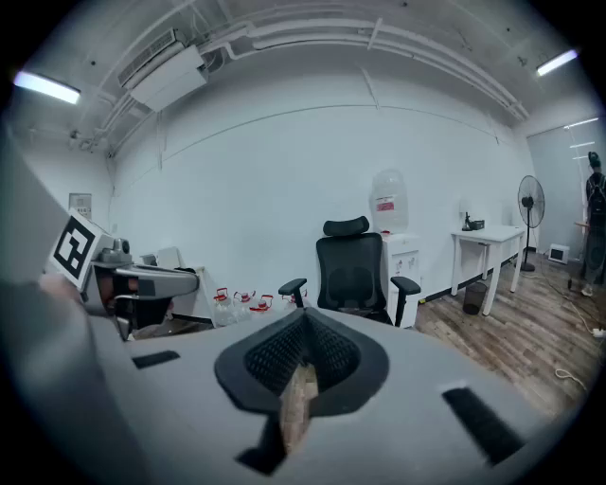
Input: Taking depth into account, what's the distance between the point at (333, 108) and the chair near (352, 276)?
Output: 154.0 cm
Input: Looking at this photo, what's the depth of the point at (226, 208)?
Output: 125.4 cm
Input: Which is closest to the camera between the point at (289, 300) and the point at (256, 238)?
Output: the point at (289, 300)
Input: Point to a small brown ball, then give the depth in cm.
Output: I can't spot any small brown ball.
